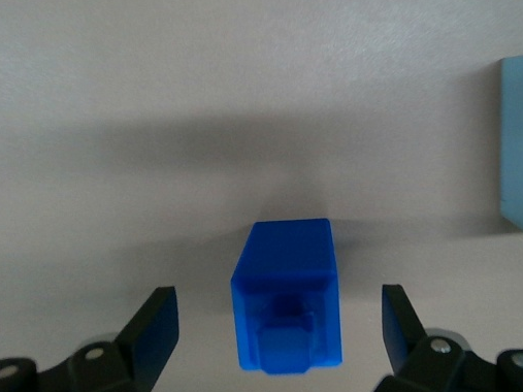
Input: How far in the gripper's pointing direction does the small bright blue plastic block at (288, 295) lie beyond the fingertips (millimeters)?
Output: Approx. 8 millimeters.
